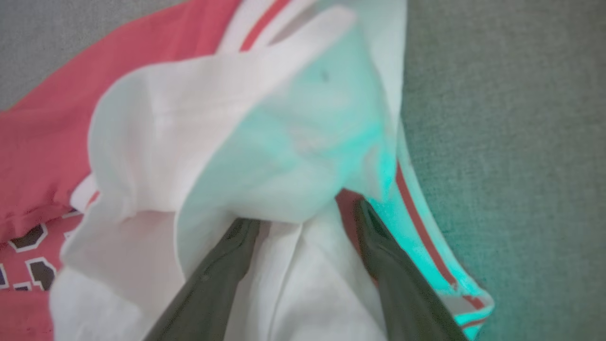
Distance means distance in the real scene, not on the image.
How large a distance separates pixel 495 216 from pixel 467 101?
4.7 cm

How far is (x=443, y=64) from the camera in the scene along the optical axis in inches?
3.64

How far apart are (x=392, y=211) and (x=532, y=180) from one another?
55mm

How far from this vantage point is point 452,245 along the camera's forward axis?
9.3 centimetres

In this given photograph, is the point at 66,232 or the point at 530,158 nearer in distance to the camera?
the point at 530,158

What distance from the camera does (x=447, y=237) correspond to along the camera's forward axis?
9.3cm

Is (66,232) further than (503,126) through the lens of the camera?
Yes

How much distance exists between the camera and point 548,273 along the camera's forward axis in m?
0.087

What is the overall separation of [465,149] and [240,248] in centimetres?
9.4

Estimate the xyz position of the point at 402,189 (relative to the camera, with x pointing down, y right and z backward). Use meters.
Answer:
(0.000, 0.040, -0.094)

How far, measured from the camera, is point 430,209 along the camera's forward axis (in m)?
0.094

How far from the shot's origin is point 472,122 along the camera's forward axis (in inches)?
3.58

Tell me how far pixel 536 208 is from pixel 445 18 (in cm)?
8.4

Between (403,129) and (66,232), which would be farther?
(66,232)

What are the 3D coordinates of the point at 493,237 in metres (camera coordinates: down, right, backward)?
(0.019, 0.075, -0.091)

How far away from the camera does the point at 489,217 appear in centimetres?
9.1

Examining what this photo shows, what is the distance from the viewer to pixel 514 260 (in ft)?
0.294

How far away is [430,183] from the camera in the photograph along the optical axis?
0.094m

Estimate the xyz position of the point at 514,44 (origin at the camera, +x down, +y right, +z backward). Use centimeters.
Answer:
(-5.7, 8.3, -8.8)

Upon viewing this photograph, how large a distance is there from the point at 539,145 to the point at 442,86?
0.043 meters

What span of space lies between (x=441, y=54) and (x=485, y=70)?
0.060ft
